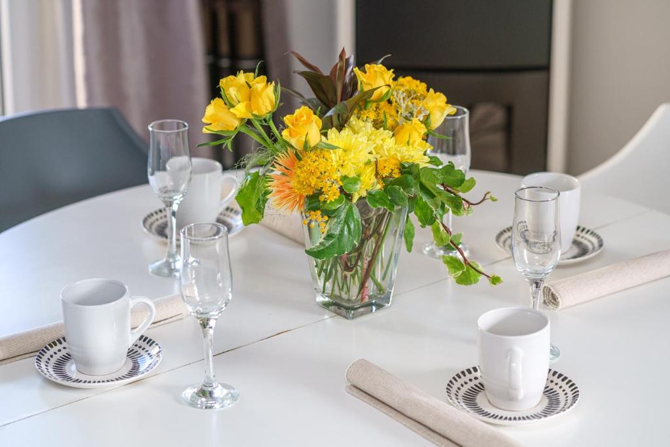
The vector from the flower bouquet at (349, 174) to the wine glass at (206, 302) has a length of 23 centimetres.
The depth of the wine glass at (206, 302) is 142 centimetres.
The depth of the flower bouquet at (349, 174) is 150 centimetres.
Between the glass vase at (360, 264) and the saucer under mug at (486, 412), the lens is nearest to the saucer under mug.
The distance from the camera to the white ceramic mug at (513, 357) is 139 centimetres.
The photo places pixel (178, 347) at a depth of 158 centimetres.
